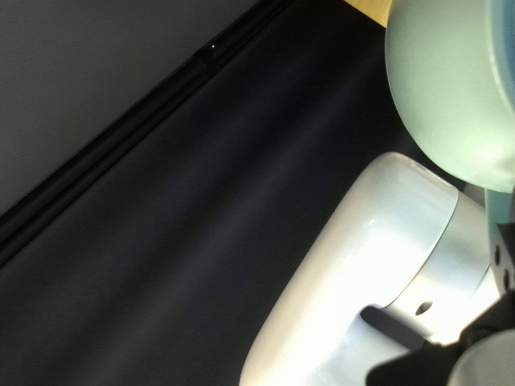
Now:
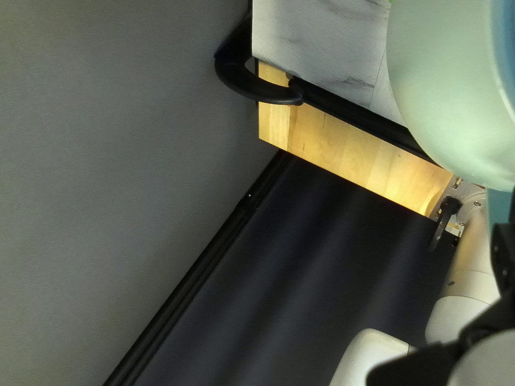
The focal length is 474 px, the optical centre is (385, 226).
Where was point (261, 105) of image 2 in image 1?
out of view
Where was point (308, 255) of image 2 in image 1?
[282, 135]
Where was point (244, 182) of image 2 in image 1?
[208, 21]
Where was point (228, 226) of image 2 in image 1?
[179, 78]
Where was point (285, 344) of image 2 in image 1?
[240, 237]
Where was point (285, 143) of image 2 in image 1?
out of view
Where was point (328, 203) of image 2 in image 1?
[314, 80]
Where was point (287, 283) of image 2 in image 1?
[251, 163]
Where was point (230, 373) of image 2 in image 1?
[158, 262]
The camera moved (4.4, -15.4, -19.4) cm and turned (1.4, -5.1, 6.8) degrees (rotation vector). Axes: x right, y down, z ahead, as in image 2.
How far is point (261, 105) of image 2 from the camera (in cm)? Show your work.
Match in image 1: out of view, so can't triangulate
Estimated depth ~ 65.5 cm
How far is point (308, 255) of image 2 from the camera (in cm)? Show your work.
Match in image 1: (282, 135)
Lens distortion: small
Without the rotation = (282, 135) rotated by (-1.4, 5.1, -6.8) degrees = (317, 158)
Parallax in y = 158 - 255 = -97 px
Pixels from centre = 158 - 226 = -68 px
Depth = (focal length * move down - pixels from centre * move ahead) / parallax = (474 * (-15.4) - (-68) * (-19.4)) / (-97) = (-7299.6 - 1319.2) / (-97) = -8618.8 / (-97) = 88.9 cm
